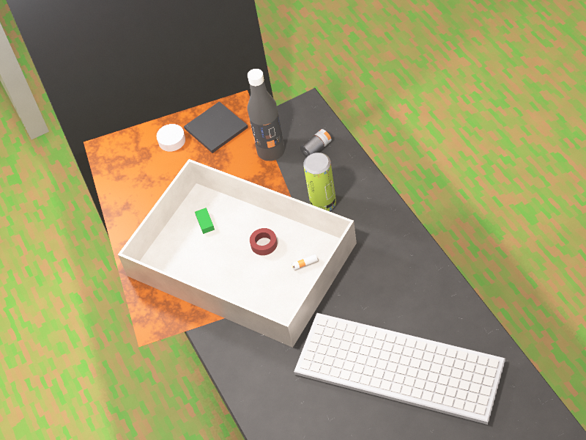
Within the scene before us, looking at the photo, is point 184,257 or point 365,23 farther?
point 365,23

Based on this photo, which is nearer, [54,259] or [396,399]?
[396,399]

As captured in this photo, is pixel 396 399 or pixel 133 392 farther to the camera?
pixel 133 392

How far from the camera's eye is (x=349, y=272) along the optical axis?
213.7 cm

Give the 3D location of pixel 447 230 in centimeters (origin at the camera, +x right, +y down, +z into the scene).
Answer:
(41.8, 2.9, 298.0)

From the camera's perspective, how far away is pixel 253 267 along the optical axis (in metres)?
2.167

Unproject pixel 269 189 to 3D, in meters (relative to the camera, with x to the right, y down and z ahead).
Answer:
(-0.046, -0.060, 2.185)

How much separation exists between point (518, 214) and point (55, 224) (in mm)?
1300

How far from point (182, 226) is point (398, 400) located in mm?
591

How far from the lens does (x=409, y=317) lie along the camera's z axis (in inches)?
81.19

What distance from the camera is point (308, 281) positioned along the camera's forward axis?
6.993 feet

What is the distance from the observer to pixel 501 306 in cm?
282.2

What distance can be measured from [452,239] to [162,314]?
108.1 centimetres

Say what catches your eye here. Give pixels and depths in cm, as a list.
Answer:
- block [204, 221]: 222.9 cm

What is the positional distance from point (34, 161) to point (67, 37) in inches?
37.84

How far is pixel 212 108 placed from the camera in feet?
7.947

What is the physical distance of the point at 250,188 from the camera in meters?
2.214

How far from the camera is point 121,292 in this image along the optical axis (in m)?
2.987
